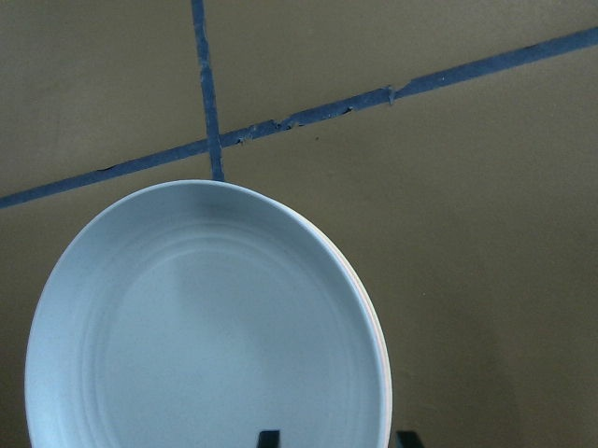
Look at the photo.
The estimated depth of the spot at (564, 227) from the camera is 0.23 metres.
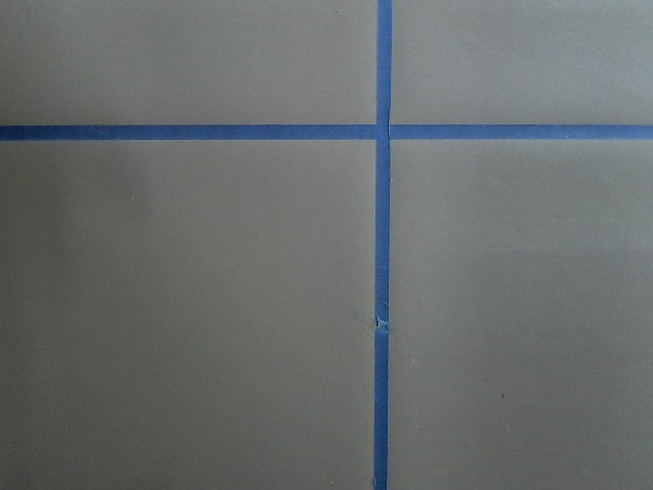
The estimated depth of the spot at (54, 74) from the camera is 0.32 metres.
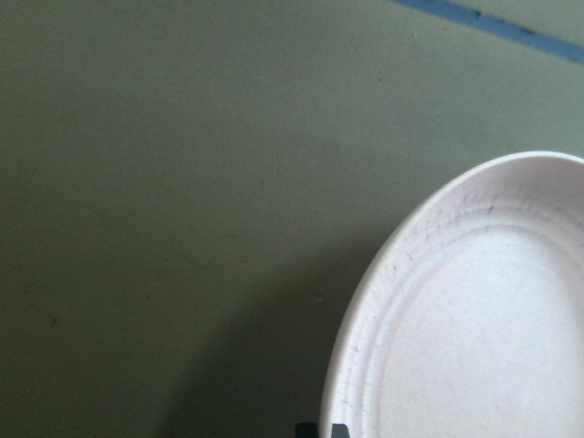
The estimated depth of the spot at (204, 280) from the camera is 0.20 metres.
